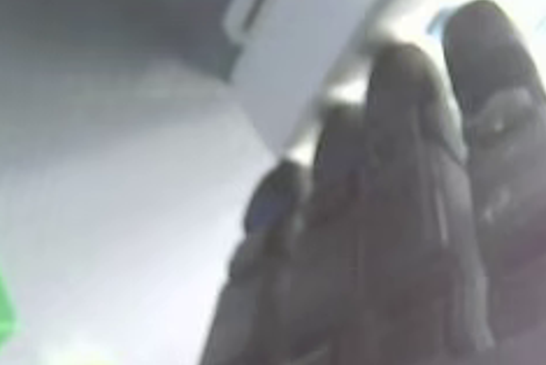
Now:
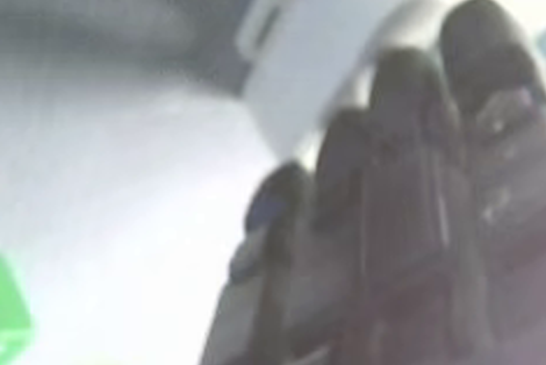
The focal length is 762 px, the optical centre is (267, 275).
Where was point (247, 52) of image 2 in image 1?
[235, 35]
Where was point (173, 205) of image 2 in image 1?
[161, 196]
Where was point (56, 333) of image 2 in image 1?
[42, 327]
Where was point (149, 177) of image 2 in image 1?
[136, 166]
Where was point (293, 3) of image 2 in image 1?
out of view
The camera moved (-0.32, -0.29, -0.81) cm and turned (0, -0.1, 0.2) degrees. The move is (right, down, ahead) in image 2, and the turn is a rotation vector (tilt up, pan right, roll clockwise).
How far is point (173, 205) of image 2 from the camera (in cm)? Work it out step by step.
In image 1: (161, 196)
Lens distortion: small
Without the rotation = (161, 196) rotated by (0, 0.1, -0.2) degrees = (162, 196)
Shift in x = 162 - 173 = -11 px
Pixels from centre = 162 - 267 = -105 px
Depth = (focal length × move right - pixels from centre × move ahead) / shift = (762 × (-0.32) - (-105) × (-0.81)) / (-11) = (-243.84 - 85.05) / (-11) = -328.89 / (-11) = 29.9 cm
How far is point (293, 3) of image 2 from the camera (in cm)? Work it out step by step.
In image 1: out of view, so can't triangulate
Depth ≈ 21.8 cm
